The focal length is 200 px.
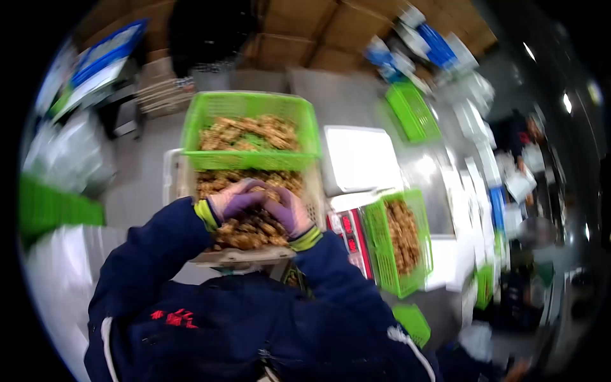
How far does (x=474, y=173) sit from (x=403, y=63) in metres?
1.597

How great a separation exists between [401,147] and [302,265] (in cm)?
89.6

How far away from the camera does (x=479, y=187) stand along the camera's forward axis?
1270 mm

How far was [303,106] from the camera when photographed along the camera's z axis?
1.784 feet

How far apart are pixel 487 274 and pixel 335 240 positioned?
1530 mm

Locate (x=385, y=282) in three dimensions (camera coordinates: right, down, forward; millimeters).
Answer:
(237, 272, 613)

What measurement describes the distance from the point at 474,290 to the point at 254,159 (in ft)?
5.294

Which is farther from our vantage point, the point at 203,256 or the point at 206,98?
the point at 206,98

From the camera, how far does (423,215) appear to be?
66.4cm

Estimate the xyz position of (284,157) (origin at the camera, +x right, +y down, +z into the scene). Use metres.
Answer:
(-0.091, -0.132, 0.539)

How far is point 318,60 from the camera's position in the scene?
1.573 m

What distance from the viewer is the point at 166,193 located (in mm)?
509

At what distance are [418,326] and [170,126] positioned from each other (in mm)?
1982

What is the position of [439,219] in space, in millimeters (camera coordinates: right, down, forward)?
(724, 91, 994)

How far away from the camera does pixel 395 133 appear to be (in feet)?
3.191

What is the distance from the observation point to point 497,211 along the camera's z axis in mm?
1289

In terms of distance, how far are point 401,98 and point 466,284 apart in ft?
4.355

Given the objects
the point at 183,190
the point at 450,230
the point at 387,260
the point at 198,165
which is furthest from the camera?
the point at 450,230

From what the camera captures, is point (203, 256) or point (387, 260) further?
point (387, 260)

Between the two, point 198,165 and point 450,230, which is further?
point 450,230

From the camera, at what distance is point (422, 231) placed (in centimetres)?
67.2

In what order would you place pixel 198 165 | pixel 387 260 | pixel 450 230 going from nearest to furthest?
1. pixel 198 165
2. pixel 387 260
3. pixel 450 230

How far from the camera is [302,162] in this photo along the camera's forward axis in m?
0.540
